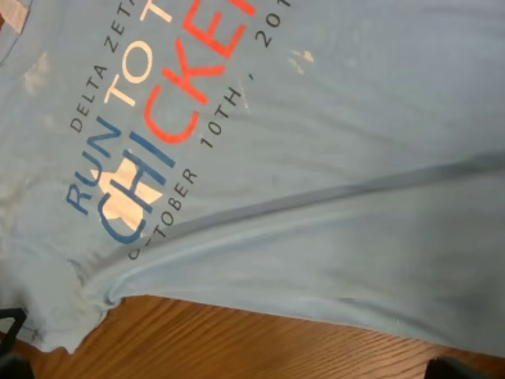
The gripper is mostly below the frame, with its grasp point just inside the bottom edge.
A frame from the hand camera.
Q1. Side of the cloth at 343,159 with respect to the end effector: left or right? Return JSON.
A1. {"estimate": "right"}

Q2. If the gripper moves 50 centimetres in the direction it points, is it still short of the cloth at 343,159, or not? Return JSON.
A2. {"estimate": false}

